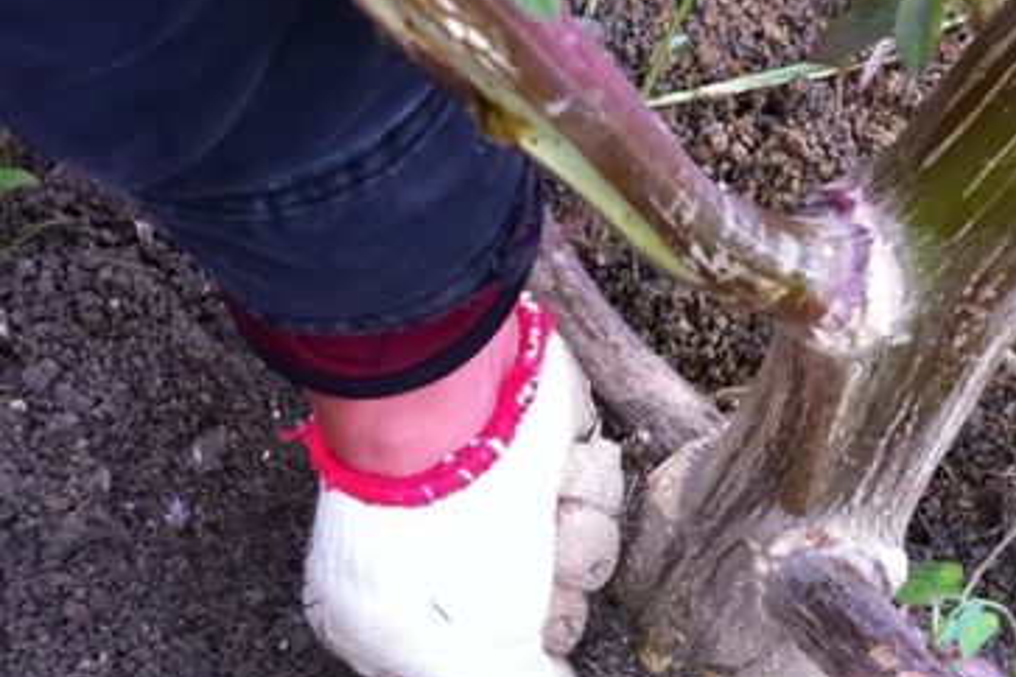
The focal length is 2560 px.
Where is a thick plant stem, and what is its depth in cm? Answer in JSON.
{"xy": [561, 93], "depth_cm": 56.2}
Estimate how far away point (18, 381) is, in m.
0.84
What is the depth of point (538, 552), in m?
0.83
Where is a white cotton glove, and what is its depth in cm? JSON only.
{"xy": [477, 558], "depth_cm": 81.4}
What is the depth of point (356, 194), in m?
0.64
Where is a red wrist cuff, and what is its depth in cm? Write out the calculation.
Position in the image: (466, 454)
Endpoints: (345, 493), (552, 328)
Size in pixels = sqrt((552 - 345)^2 + (493 - 328)^2) = 265 px
Real size: about 8.4 cm
Distance = focal length * real size / size in pixels = 2560 * 8.4 / 265 = 81.1 cm
